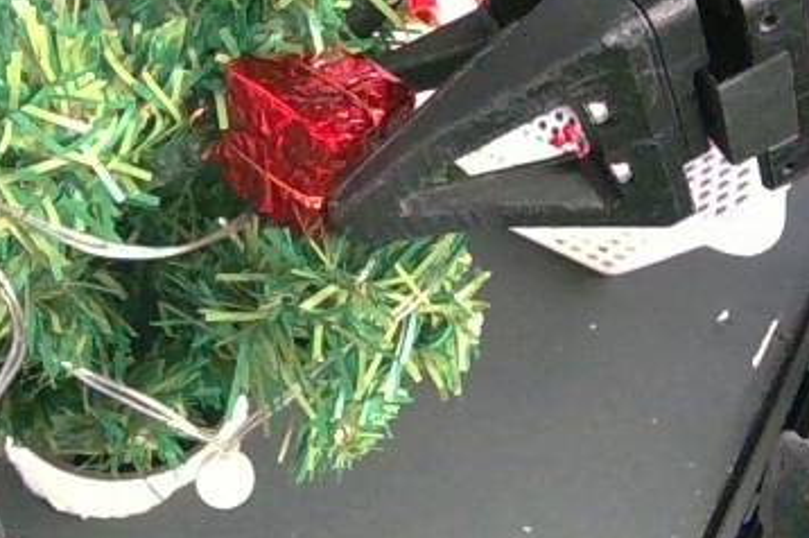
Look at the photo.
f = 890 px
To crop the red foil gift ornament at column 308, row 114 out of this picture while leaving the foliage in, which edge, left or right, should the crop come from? Right
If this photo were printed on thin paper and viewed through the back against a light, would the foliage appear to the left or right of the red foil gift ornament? Right
